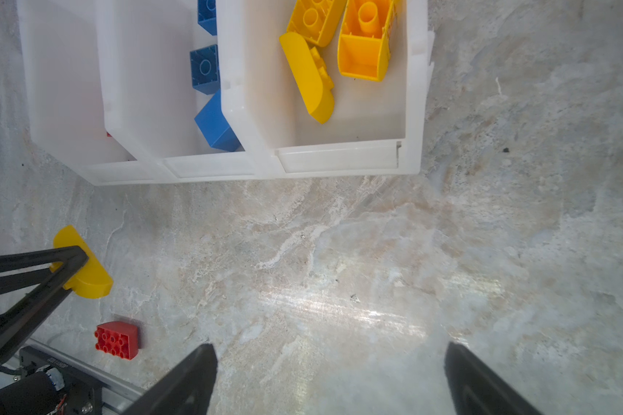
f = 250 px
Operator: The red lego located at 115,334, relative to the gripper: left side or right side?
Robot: left
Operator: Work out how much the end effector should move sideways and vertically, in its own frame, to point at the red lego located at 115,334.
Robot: left: 0.278 m, down: 0.182 m
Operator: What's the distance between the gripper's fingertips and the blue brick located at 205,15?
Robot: ~0.291 m
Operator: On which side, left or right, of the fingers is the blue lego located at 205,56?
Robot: left
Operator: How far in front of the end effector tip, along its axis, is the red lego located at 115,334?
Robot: ~0.161 m
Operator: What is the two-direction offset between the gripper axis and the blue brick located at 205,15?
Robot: left: 0.115 m, up: 0.143 m
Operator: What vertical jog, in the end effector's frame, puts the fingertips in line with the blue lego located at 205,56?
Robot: up: 0.111 m
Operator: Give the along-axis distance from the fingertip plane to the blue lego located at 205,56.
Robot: ~0.213 m
